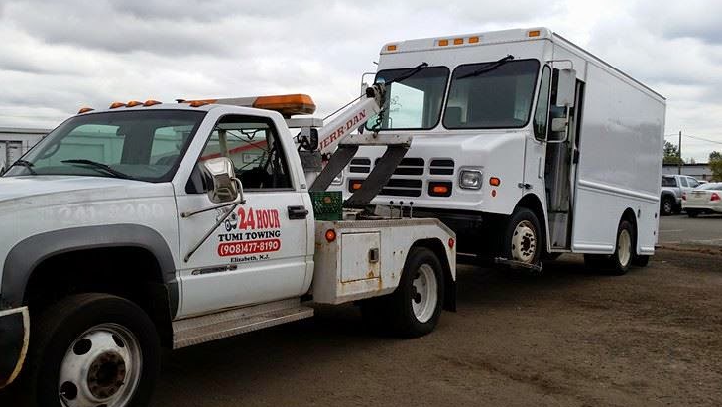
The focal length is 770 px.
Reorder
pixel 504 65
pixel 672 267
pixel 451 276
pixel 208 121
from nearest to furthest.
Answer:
1. pixel 208 121
2. pixel 451 276
3. pixel 504 65
4. pixel 672 267

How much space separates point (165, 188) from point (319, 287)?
68.3 inches

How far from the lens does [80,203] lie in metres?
4.15

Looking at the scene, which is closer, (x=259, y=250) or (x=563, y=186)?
(x=259, y=250)

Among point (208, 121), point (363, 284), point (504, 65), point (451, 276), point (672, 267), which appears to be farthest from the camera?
point (672, 267)

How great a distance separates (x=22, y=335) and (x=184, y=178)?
147 cm

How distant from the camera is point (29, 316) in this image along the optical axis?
3.82 meters

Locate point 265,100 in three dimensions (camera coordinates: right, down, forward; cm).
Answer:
(-79, -85, 634)

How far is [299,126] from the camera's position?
670 cm

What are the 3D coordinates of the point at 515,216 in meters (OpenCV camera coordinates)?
(1.72, 0.15, 8.67)

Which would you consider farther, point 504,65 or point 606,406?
point 504,65

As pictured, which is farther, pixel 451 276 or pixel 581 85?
pixel 581 85

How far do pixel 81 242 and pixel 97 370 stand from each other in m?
0.71

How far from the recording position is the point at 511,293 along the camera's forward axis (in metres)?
10.2

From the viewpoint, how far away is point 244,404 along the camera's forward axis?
5.10 meters

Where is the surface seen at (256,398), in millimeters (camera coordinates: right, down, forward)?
(-717, 1335, 5236)

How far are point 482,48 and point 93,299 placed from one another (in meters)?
6.44

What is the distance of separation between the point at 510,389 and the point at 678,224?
71.3 ft

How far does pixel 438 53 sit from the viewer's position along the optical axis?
31.7 feet

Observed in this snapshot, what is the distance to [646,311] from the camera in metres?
8.87

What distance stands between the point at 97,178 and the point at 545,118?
5.81 metres

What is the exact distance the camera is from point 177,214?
183 inches

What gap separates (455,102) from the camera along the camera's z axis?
9320 mm
